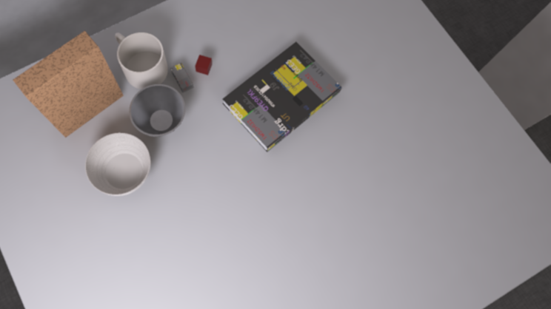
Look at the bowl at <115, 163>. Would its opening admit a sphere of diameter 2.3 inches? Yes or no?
yes

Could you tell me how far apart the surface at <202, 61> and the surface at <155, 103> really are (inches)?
5.1

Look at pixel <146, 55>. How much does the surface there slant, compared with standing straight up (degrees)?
89

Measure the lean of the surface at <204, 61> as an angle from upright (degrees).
90

